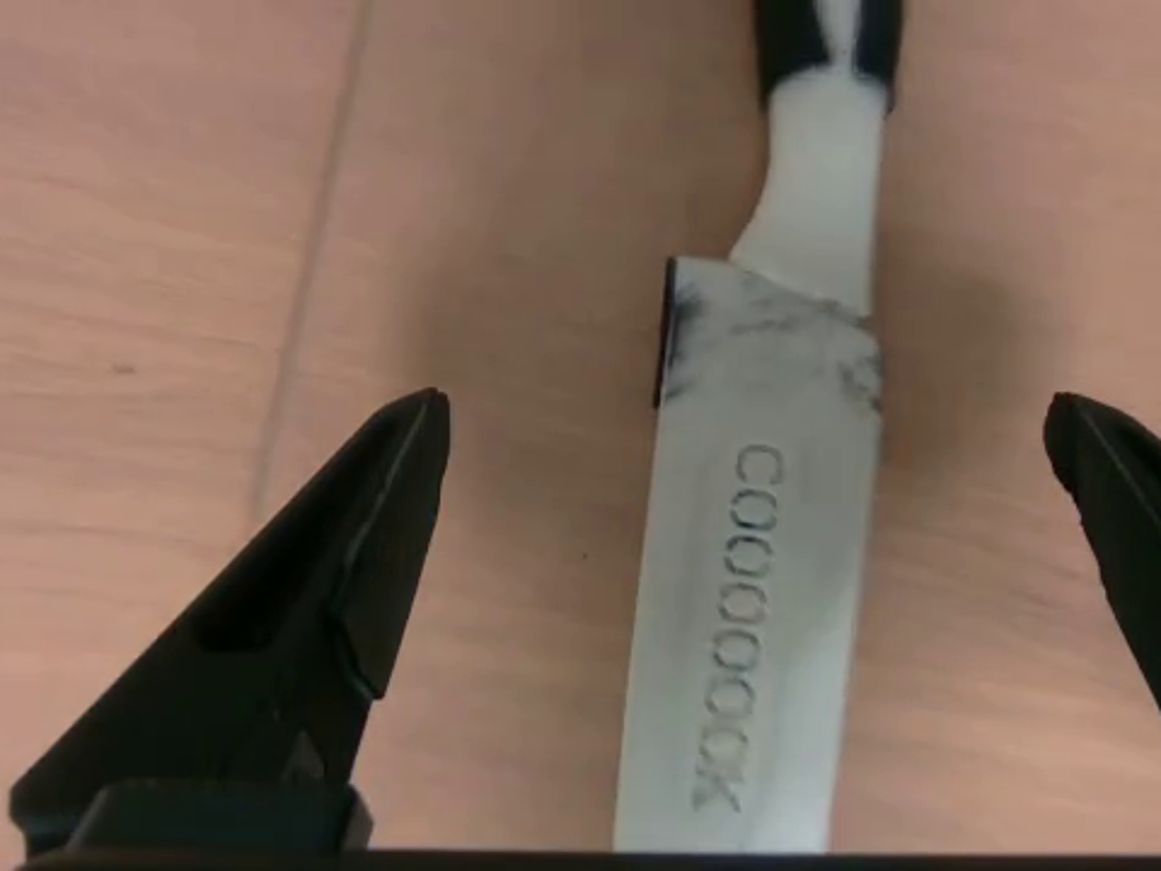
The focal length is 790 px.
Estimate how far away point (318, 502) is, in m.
0.10
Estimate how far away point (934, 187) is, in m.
0.18
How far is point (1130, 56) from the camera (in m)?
0.19
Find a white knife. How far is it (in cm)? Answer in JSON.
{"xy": [772, 359], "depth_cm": 16.2}
